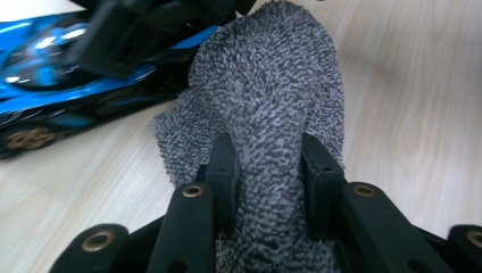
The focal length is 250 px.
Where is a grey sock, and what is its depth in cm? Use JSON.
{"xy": [272, 90], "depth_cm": 8.7}
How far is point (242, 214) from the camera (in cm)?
7.5
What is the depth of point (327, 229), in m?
0.072
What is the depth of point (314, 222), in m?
0.071
